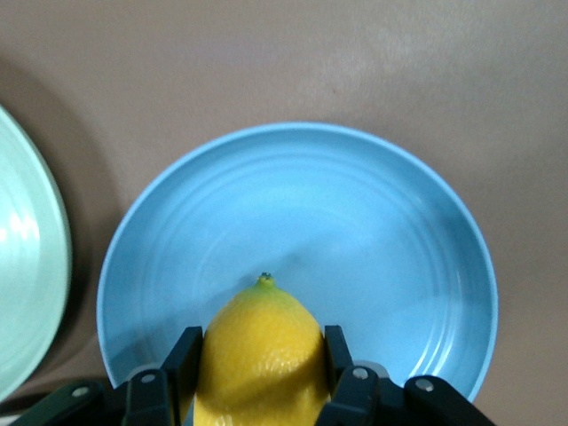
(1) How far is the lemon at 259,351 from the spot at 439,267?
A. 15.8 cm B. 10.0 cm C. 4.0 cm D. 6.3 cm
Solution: B
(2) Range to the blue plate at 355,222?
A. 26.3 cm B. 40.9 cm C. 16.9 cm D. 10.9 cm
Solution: C
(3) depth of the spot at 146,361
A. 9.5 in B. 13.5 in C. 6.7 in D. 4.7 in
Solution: C
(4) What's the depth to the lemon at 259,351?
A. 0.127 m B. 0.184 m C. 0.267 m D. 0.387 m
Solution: A
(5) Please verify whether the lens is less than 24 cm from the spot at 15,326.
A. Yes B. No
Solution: A
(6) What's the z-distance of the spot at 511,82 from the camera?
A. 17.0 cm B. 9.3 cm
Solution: A
